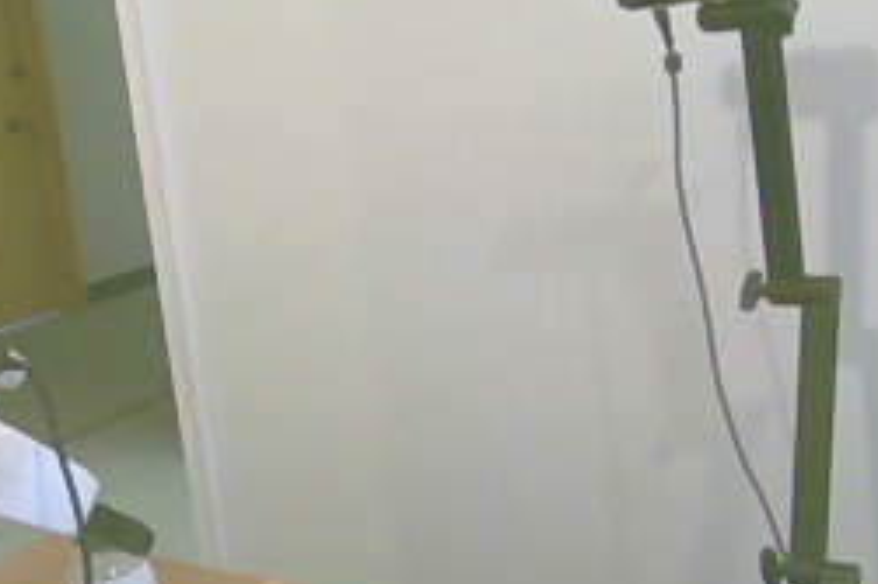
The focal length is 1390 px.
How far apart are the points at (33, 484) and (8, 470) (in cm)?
1.6
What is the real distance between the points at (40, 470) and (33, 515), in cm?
2.4
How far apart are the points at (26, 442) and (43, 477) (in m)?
0.021
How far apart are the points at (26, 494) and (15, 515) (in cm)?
1.2
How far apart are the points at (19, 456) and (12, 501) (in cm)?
2.4
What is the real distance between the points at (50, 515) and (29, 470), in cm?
2.8
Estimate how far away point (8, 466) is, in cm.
73.0
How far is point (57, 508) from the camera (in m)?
0.745
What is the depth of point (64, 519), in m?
0.747
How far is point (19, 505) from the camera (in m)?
0.733
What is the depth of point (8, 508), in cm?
73.0
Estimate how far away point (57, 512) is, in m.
0.745
